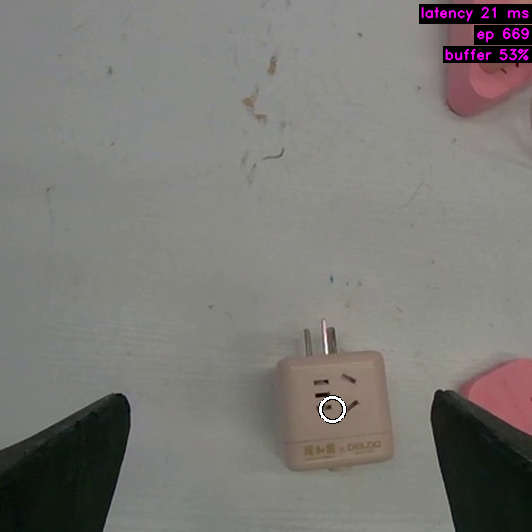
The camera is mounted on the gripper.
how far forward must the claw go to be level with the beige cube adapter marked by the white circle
56 mm
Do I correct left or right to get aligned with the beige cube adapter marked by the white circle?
right
